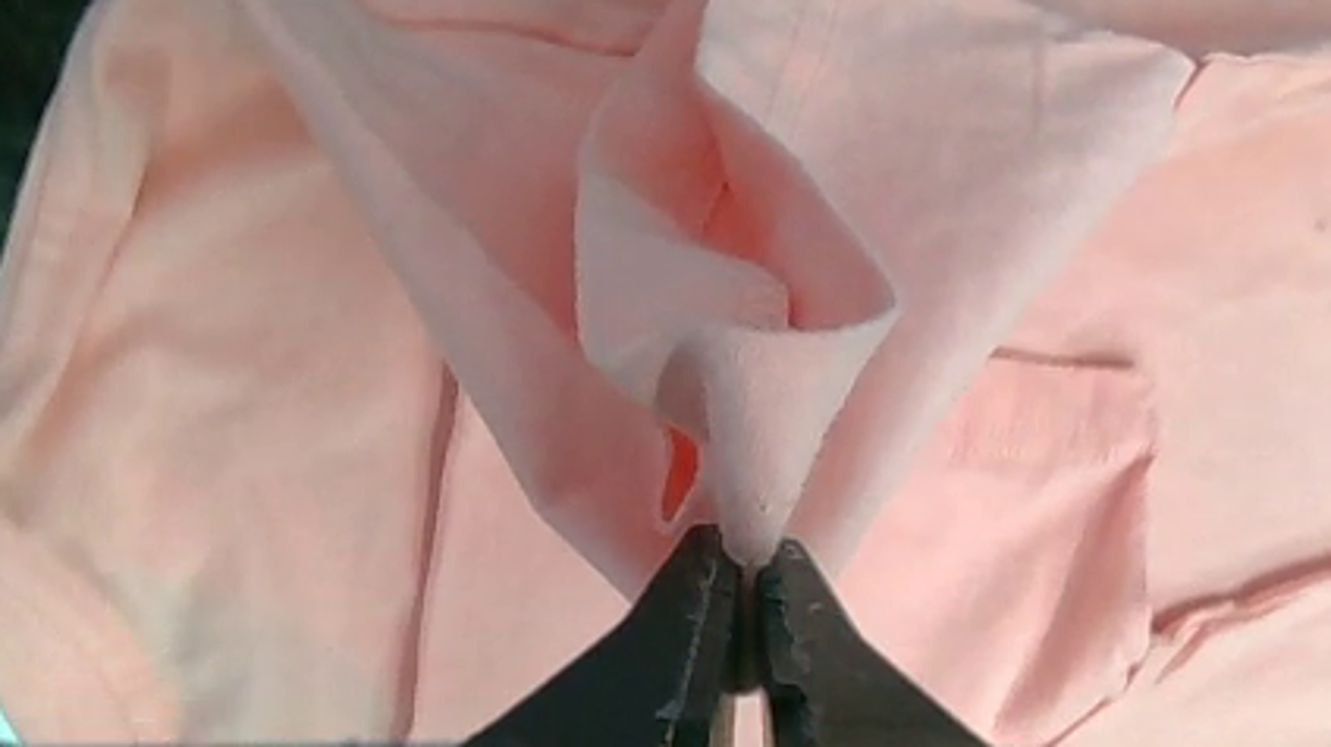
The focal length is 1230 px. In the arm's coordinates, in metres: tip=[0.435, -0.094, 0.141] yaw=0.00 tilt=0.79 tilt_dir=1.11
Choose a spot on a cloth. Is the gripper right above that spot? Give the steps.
Cloth: at (1222, 324)
Spot straight below the gripper: (513, 401)
Error right in the image ≈ 0.192 m
Error up in the image ≈ 0.010 m
Image right, in the arm's axes = (cos(yaw), sin(yaw)) = (cos(0.00), sin(0.00)) = (1.000, 0.000)
Image up, in the arm's axes = (-sin(yaw), cos(yaw)) = (0.000, 1.000)
Move = error right · image right + error up · image up = 0.192 · (1.000, 0.000) + 0.010 · (0.000, 1.000) = (0.192, 0.010) m
Target = tip + move = (0.435, -0.094) + (0.192, 0.010) = (0.627, -0.084) m
Length of the move = √(0.192² + 0.010²) = 0.192 m
Lined up (within 0.02 m)? 0.192 ≥ 0.02, so no
